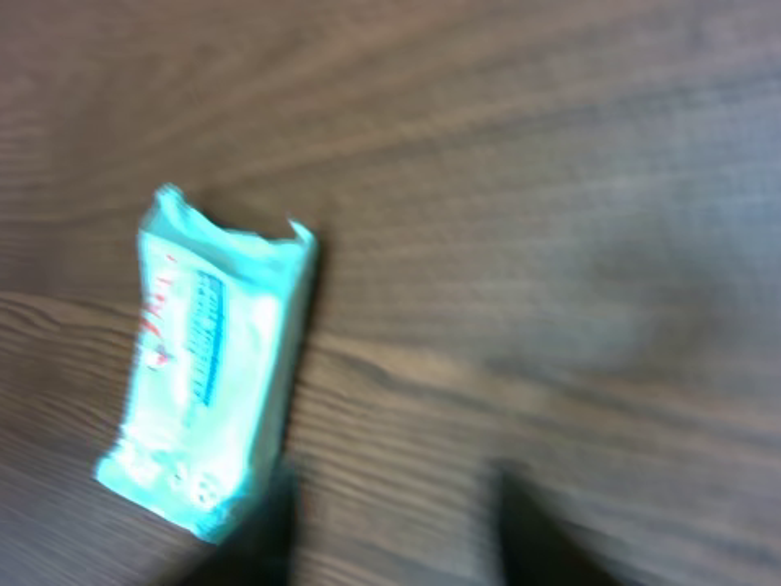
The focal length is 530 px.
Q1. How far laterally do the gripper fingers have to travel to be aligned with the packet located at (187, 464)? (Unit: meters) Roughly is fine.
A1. Left 0.08 m.

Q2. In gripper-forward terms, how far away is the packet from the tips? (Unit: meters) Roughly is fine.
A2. 0.08 m.

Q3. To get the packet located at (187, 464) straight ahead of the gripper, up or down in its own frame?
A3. Down.

